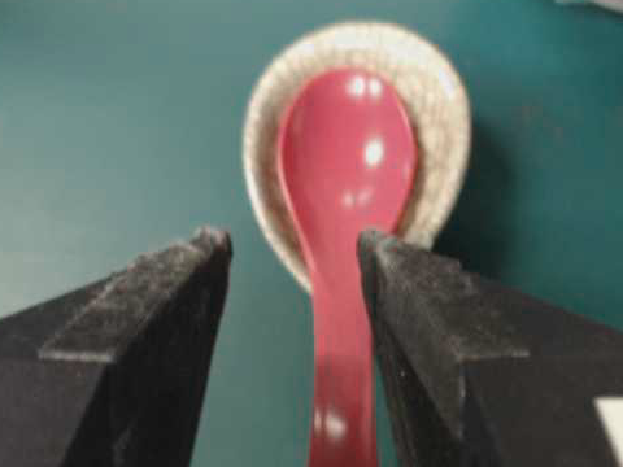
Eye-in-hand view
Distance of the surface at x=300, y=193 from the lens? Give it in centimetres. 24.6 centimetres
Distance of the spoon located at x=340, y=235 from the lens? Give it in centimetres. 23.7 centimetres
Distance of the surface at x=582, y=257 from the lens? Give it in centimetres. 24.8 centimetres
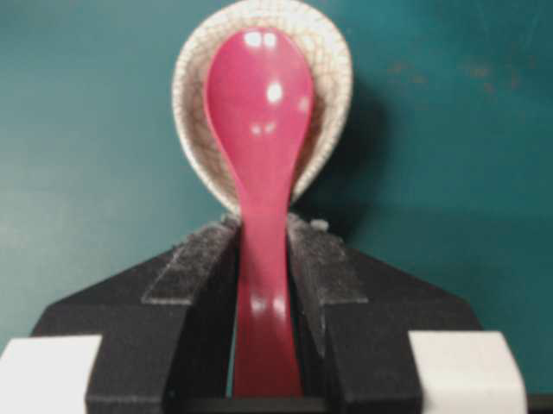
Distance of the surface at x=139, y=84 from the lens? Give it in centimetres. 24.1 centimetres
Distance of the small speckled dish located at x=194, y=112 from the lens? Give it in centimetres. 20.8 centimetres
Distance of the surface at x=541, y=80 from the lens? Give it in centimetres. 22.2 centimetres
